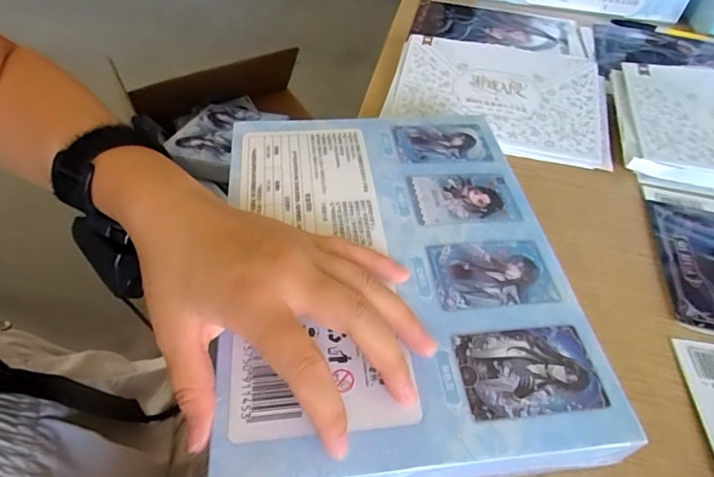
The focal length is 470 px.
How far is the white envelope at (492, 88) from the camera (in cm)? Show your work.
Endpoints: (391, 82), (607, 118)
Actual size ≈ 19.9 cm
Size in the image = sqrt((607 - 391)^2 + (118 - 82)^2) = 219 px
Distance from the camera = focal length * actual size / size in the image = 470 * 19.9 / 219 = 42.7 cm
